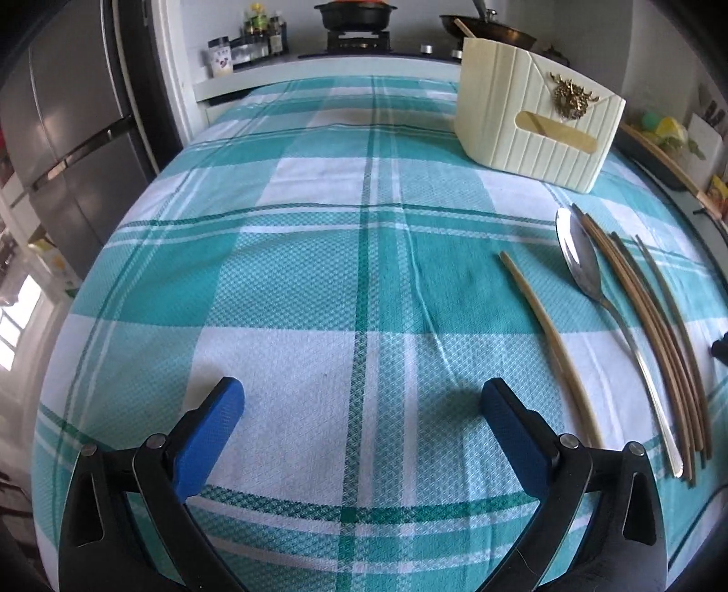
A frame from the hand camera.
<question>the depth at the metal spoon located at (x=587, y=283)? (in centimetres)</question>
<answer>It's about 13.7 cm away.</answer>
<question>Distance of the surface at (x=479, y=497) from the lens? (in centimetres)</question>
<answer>Somewhere near 8.2 cm.</answer>
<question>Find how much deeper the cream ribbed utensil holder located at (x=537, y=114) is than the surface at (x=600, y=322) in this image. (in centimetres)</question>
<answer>About 4.0 cm further away.</answer>
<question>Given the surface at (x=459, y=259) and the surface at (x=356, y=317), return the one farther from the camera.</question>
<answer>The more distant is the surface at (x=459, y=259).</answer>
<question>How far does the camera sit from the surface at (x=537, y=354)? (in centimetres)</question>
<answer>That's 11.7 cm.</answer>
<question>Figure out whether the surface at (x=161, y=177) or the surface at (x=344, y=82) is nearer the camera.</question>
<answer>The surface at (x=161, y=177).</answer>
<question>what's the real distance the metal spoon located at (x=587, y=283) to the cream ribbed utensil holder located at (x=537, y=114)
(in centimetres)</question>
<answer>Best guess: 15.3 cm.</answer>
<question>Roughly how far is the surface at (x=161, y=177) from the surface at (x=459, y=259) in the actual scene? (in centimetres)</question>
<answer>Straight line: 31.2 cm.</answer>
